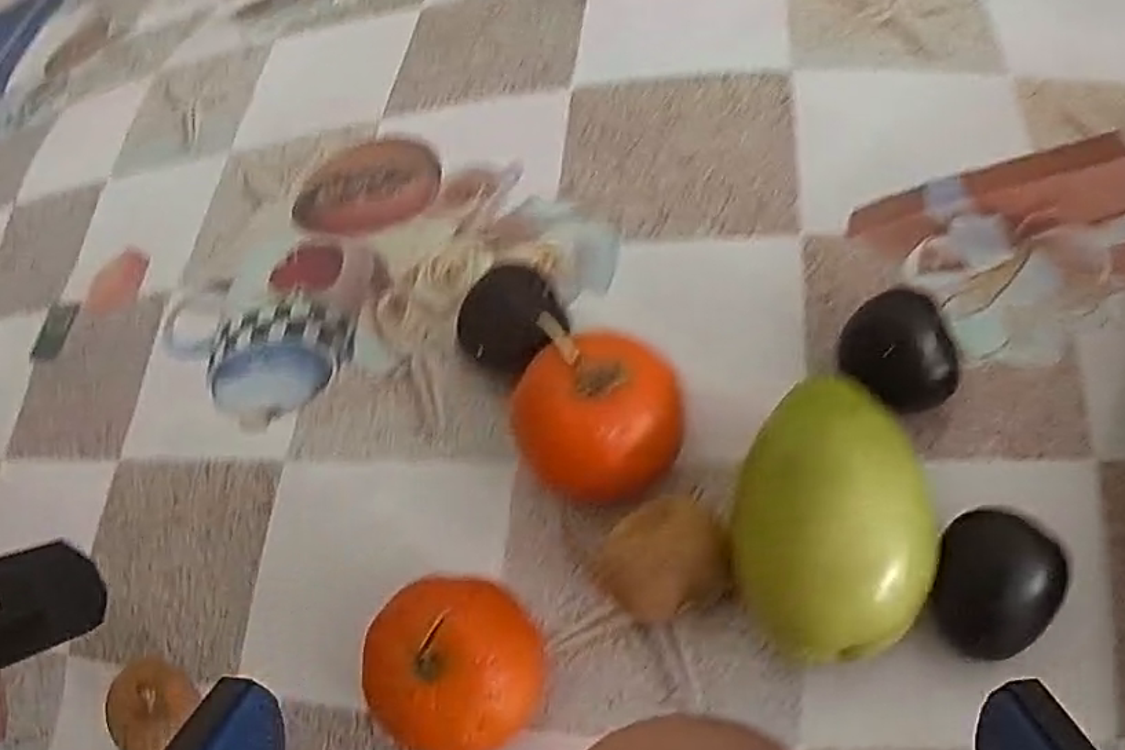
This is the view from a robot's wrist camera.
Ignore everything else; how wide is the green fruit @ [837, 542]?
3.6 cm
how long is the green fruit @ [837, 542] actually, not in the image
5.1 cm
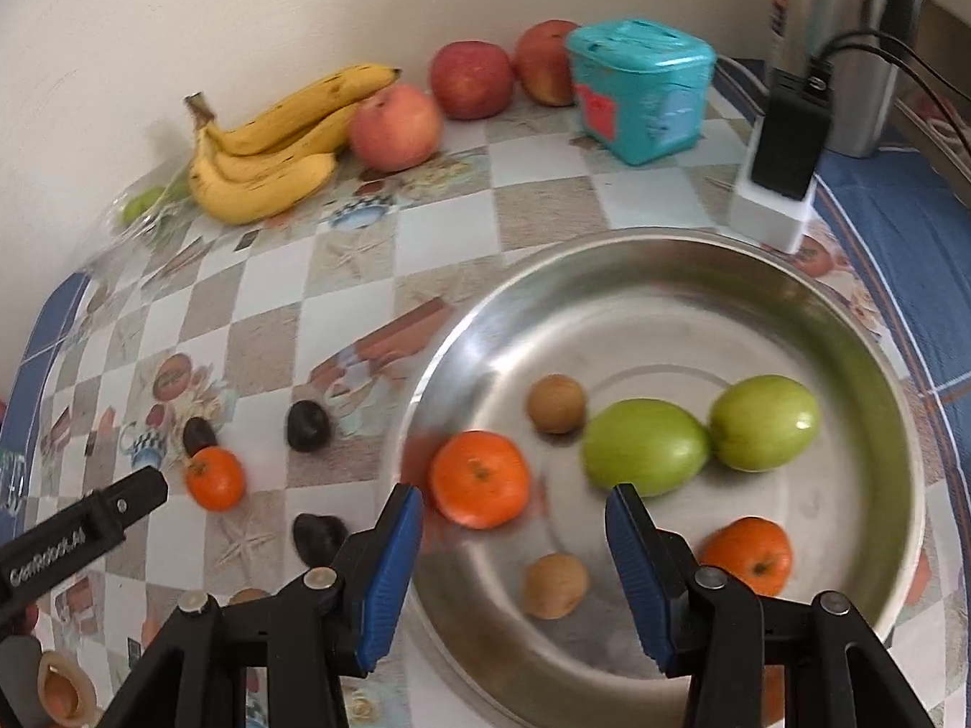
Ignore everything else; how wide is the brown fruit @ [558, 401]?
2.6 cm
